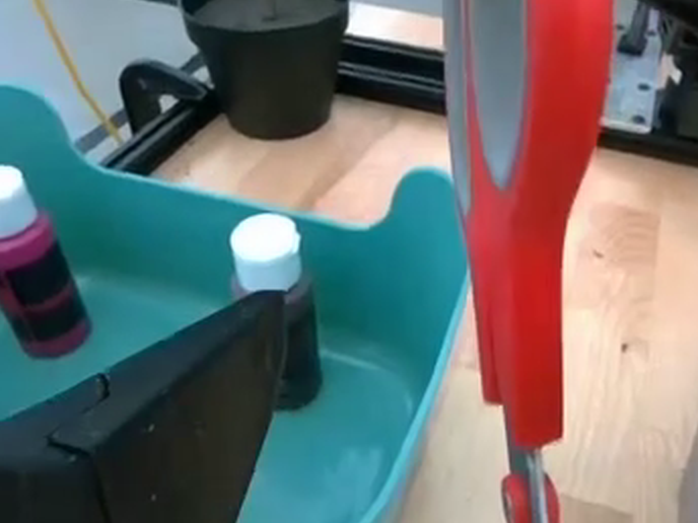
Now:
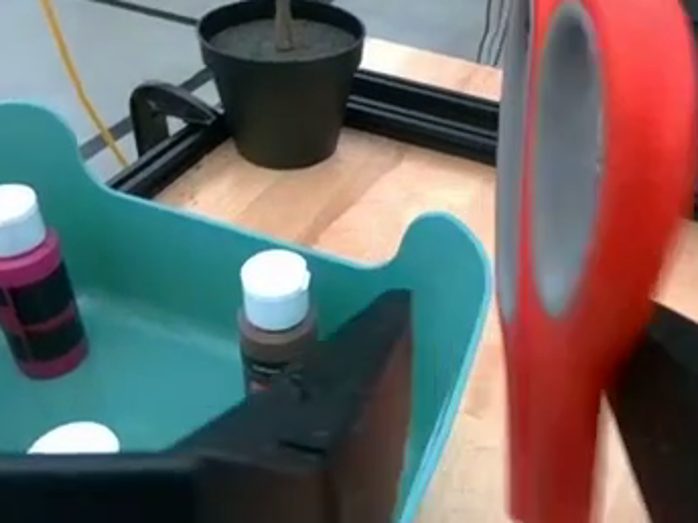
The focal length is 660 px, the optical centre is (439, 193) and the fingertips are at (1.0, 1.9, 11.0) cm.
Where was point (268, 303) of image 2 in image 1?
[260, 267]
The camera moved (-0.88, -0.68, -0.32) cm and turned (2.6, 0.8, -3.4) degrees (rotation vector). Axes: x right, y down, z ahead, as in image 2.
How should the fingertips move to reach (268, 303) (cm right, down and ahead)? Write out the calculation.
Match in image 1: (260, 267)
Lens distortion: small
Without the rotation = (260, 267) rotated by (-2.6, -0.8, 3.4) degrees = (244, 287)
Shift in x = 244 - 268 = -24 px
Pixels from centre = 244 - 439 = -195 px
Depth = (focal length * move right - pixels from centre * move ahead) / shift = (660 * (-0.88) - (-195) * (-0.32)) / (-24) = (-580.8 - 62.4) / (-24) = -643.2 / (-24) = 26.8 cm
Right of the camera = (x - centre x) * depth / focal length = (268 - 439) * 26.8 / 660 = -6.9 cm
Down from the camera = (y - centre y) * depth / focal length = (303 - 193) * 26.8 / 660 = 4.5 cm
From the fingertips = (right, down, depth) - fingertips = (-6.9, 4.5, 26.8) - (1.0, 1.9, 11.0) = (-7.9, 2.6, 15.8) cm
If I closed now, would that point be between the fingertips? no
